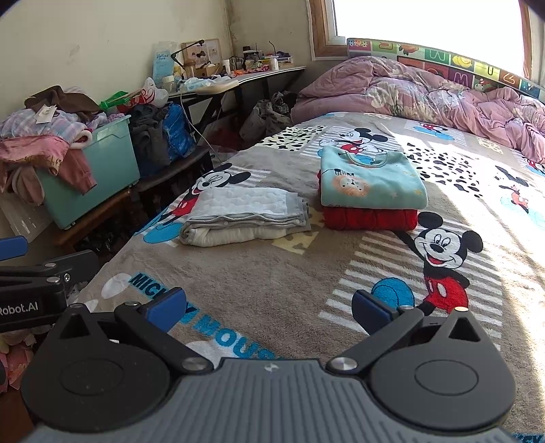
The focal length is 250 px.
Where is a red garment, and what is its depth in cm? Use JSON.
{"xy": [369, 218], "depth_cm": 46.1}
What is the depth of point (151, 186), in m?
1.02
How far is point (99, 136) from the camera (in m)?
0.79
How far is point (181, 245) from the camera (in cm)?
49.9
